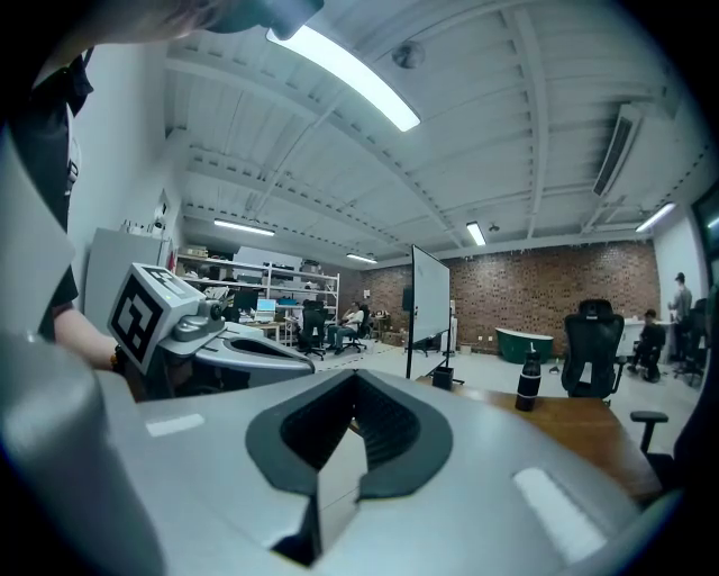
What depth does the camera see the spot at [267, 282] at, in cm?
Estimated at 352.2 cm.
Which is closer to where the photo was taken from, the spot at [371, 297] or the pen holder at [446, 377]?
The pen holder at [446, 377], it seems.
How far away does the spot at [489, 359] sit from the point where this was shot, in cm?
301.3 cm.
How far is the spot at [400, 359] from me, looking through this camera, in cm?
About 339.7 cm from the camera.
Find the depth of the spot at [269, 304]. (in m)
The depth is 3.010 m.
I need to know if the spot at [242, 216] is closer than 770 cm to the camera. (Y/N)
Y
